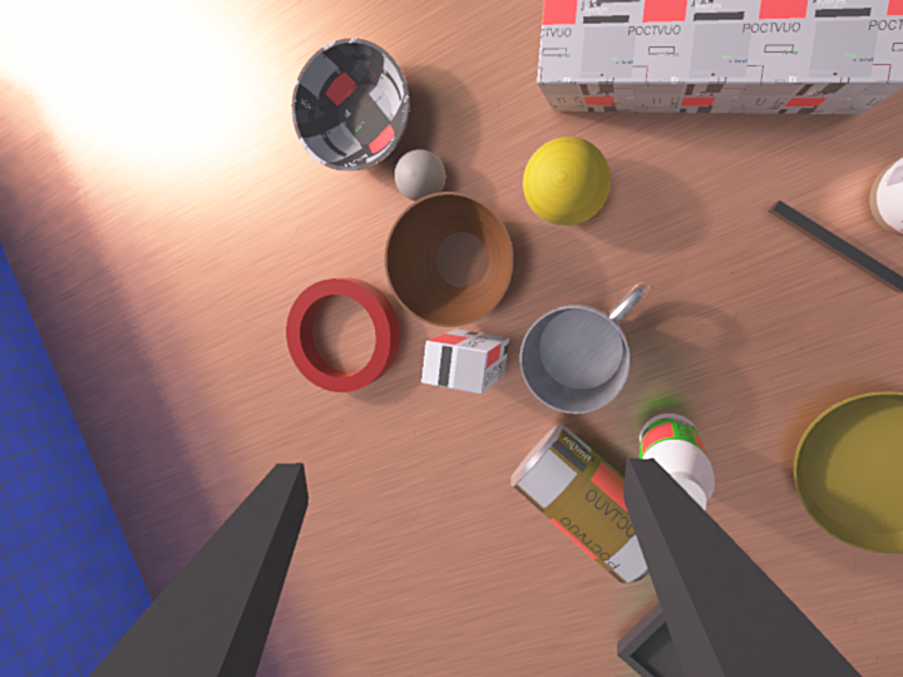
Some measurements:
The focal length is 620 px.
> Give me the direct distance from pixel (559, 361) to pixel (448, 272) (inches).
4.9 inches.
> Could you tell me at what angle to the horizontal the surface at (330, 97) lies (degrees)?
43°.
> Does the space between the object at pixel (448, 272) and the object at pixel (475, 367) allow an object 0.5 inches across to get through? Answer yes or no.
No.
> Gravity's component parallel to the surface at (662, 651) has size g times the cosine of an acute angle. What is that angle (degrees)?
90°.
